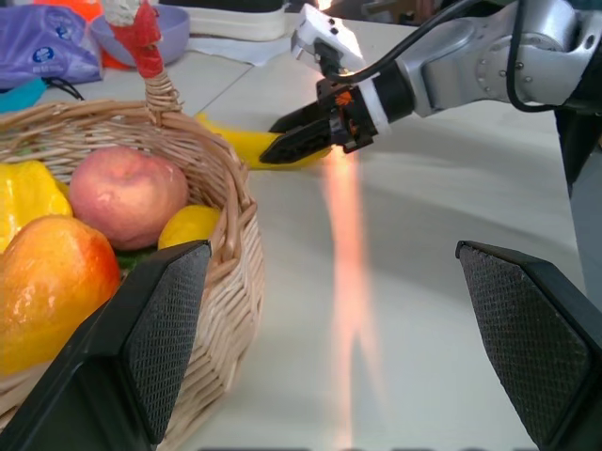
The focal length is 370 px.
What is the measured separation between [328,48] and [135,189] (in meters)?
0.166

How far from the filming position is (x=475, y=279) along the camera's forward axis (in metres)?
0.096

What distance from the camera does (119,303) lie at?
67 millimetres

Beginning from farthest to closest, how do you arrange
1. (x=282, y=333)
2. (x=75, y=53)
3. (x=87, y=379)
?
(x=75, y=53) > (x=282, y=333) > (x=87, y=379)

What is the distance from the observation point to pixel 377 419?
7.75 inches

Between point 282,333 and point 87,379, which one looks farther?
point 282,333

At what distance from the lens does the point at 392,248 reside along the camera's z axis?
0.283m

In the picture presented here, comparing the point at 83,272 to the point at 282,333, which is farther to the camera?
the point at 282,333

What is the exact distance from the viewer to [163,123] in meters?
0.234

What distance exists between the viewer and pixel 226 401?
0.201 metres

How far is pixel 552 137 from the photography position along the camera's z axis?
0.401 m

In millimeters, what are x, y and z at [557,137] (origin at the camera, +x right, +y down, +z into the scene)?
(280, -97, 401)

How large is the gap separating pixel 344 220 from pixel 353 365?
0.122 meters

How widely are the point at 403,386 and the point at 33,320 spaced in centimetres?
19.1

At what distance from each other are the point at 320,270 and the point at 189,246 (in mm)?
180

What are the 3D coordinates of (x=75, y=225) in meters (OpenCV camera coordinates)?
(-0.119, -0.001, 0.196)

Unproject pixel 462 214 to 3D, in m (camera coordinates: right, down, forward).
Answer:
(0.135, -0.010, 0.310)

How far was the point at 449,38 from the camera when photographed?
0.883 feet

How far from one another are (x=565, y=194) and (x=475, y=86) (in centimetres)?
14.5

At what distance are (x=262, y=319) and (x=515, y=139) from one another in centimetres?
33.8

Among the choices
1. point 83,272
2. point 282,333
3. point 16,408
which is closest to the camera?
point 16,408

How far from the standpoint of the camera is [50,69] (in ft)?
1.565

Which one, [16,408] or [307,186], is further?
[307,186]
